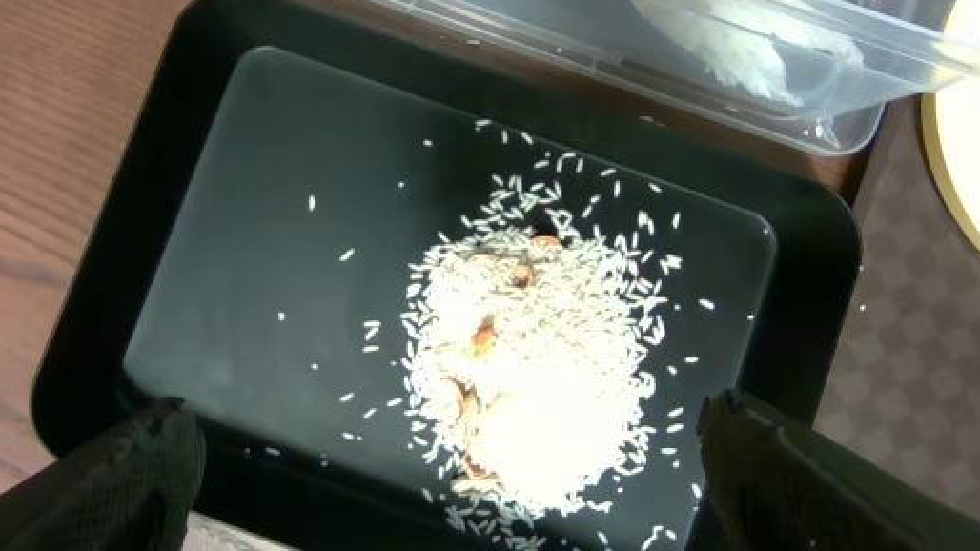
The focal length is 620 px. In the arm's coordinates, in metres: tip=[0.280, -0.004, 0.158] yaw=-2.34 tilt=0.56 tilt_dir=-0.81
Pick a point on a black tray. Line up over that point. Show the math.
Black tray: pixel (315, 100)
Going straight down, the gripper lands at: (431, 331)
Gap right in the picture ≈ -0.051 m
Gap up in the picture ≈ 0.098 m
Picture right, in the arm's axes = (cos(yaw), sin(yaw)) = (cos(-2.34), sin(-2.34)) = (-0.696, -0.718)
Picture up, in the arm's axes = (-sin(yaw), cos(yaw)) = (0.718, -0.696)
Move = gap right × picture right + gap up × picture up = -0.051 × (-0.696, -0.718) + 0.098 × (0.718, -0.696) = (0.106, -0.032) m
Target = tip + move = (0.280, -0.004) + (0.106, -0.032) = (0.386, -0.036) m
Distance to move = √(0.106² + (-0.032)²) = 0.111 m
Lined up before moving (within 0.02 m)? 0.111 ≥ 0.02, so no
